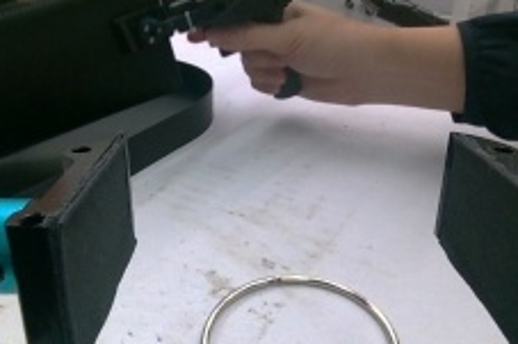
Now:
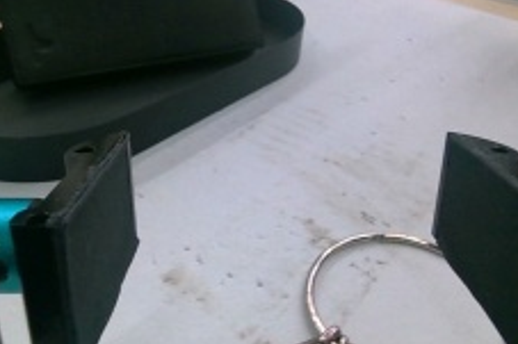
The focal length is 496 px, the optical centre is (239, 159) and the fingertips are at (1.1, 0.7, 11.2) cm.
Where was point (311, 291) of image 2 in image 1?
[208, 339]
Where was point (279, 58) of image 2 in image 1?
[194, 116]
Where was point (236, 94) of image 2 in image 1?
[151, 157]
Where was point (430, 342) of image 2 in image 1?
out of view
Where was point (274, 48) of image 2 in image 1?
[190, 108]
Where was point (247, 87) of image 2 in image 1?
[162, 149]
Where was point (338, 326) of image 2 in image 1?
out of view
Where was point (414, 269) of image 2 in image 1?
[309, 308]
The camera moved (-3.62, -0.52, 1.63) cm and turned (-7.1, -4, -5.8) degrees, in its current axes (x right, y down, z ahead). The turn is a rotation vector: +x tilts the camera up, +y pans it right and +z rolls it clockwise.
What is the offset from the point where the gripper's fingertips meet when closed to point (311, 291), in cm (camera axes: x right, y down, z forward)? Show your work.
Same point in image 1: (208, 339)
Lens distortion: small
With the camera's turn undone = (208, 339) rotated by (7.1, 4, 5.8) degrees = (229, 270)
Disparity in x = 229 - 311 = -82 px
Pixels from centre = 229 - 239 = -10 px
Depth = (focal length * move right - pixels from centre * move ahead) / disparity = (496 * (-3.62) - (-10) * 1.63) / (-82) = (-1795.52 - (-16.3)) / (-82) = -1779.22 / (-82) = 21.7 cm
Right of the camera = (x - centre x) * depth / focal length = (311 - 239) * 21.7 / 496 = 3.1 cm
Down from the camera = (y - centre y) * depth / focal length = (291 - 159) * 21.7 / 496 = 5.8 cm
Offset = (right, down, depth) - fingertips = (3.1, 5.8, 21.7) - (1.1, 0.7, 11.2) = (2.0, 5.1, 10.5) cm
Between the fingers? no
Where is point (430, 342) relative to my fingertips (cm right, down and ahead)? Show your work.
Same point in image 1: out of view, so can't triangulate
Depth: about 20.0 cm
Right of the camera = (x - centre x) * depth / focal length = (430 - 239) * 20.0 / 496 = 7.7 cm
Down from the camera = (y - centre y) * depth / focal length = (342 - 159) * 20.0 / 496 = 7.4 cm
Offset = (right, down, depth) - fingertips = (7.7, 7.4, 20.0) - (1.1, 0.7, 11.2) = (6.6, 6.7, 8.8) cm
Between the fingers? no
